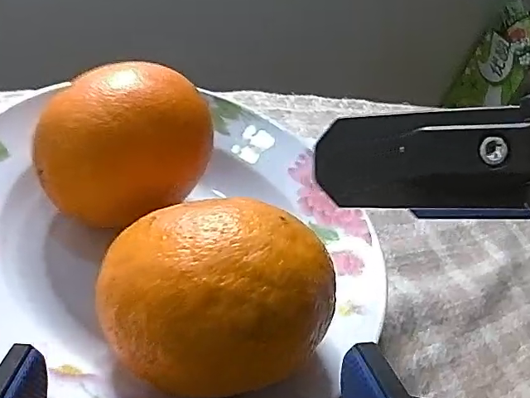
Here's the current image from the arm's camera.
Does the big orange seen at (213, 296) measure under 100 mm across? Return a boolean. True
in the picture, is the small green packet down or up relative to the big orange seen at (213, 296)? up
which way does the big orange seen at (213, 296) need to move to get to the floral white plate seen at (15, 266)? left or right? left
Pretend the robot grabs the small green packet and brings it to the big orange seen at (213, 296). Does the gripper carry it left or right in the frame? left
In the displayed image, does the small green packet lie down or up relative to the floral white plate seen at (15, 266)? up
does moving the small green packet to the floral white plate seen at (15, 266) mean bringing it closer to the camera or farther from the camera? closer
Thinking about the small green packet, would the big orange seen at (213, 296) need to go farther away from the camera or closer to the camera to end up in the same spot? farther
